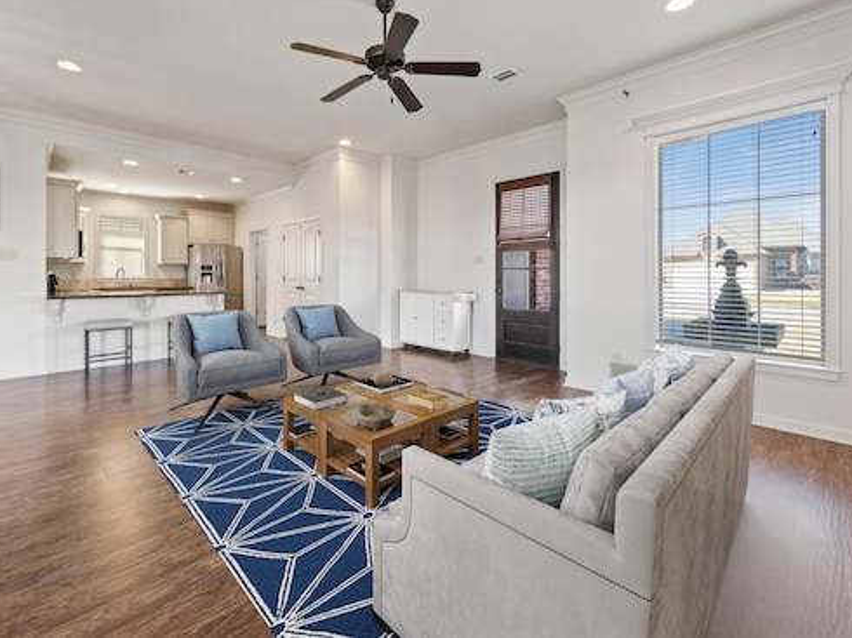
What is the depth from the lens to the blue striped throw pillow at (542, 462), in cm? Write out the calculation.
Edge pixels: (592, 404), (539, 501)
Actual size across the view ≈ 32.1 cm
Size in pixels = √((592 - 539)² + (501 - 404)²) = 111 px
Focal length ≈ 430 px
Distance from the camera = focal length · actual size / size in pixels = 430 · 32.1 / 111 = 124.4 cm
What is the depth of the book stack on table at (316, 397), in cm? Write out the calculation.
Edge pixels: (294, 400), (347, 395)
Actual size across the view ≈ 35.5 cm
Size in pixels = √((347 - 294)² + (400 - 395)²) = 53 px
Distance from the camera = focal length · actual size / size in pixels = 430 · 35.5 / 53 = 288.0 cm
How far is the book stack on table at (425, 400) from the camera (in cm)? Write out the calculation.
Edge pixels: (399, 396), (443, 407)
Actual size across the view ≈ 30.2 cm
Size in pixels = √((443 - 399)² + (407 - 396)²) = 45 px
Distance from the camera = focal length · actual size / size in pixels = 430 · 30.2 / 45 = 288.6 cm
